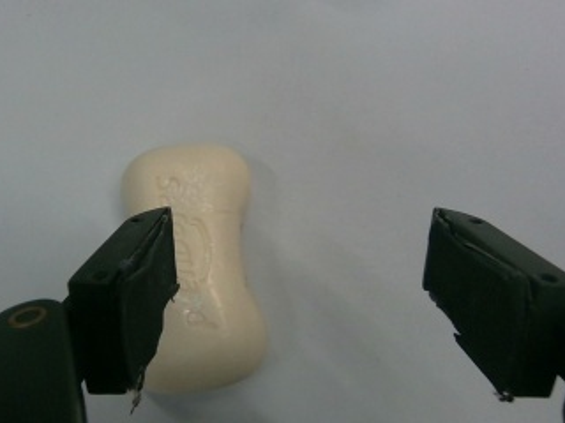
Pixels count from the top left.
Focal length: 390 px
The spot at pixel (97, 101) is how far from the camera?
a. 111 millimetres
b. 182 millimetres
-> b
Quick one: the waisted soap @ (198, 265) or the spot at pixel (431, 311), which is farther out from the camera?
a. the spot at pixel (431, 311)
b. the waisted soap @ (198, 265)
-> a
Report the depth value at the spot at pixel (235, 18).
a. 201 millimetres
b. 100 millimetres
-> a
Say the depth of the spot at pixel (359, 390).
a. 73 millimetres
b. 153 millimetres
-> b
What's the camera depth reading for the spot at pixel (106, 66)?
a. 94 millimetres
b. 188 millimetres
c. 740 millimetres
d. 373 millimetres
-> b
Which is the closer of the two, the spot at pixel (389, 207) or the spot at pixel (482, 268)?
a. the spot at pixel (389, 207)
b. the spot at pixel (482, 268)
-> b
